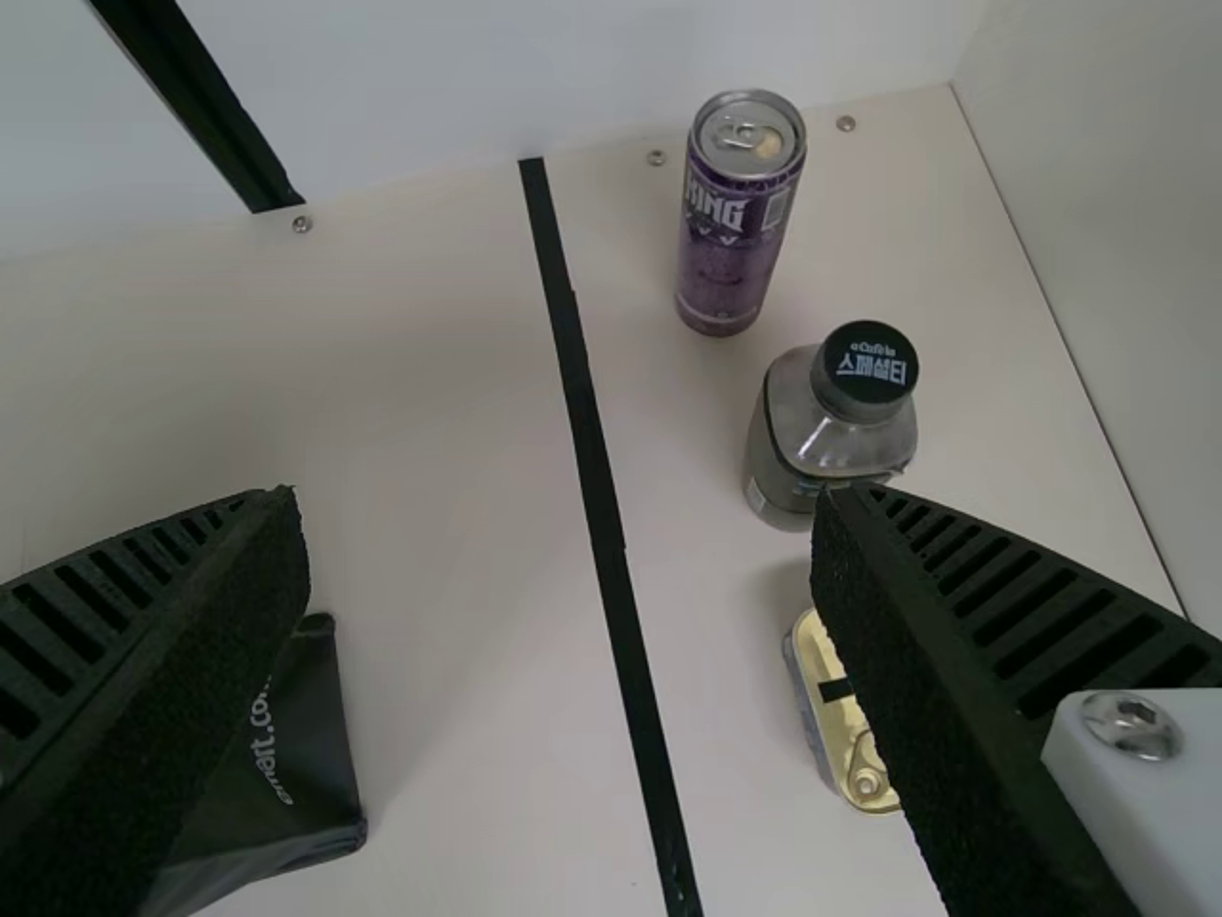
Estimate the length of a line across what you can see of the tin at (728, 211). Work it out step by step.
Physical span ~ 5.2 cm
Edges: (685, 207), (788, 218)
Span in pixels = sqrt((788 - 685)**2 + (218 - 207)**2) = 104 px
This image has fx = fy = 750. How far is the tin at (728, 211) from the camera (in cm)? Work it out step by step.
Depth = focal length * physical span / span in pixels = 750 * 5.2 / 104 = 37.5 cm
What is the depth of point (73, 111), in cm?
43.3
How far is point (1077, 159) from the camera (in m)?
0.438
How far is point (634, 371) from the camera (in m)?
0.482
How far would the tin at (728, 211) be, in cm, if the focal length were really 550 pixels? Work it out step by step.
Depth = focal length * physical span / span in pixels = 550 * 5.2 / 104 = 27.5 cm
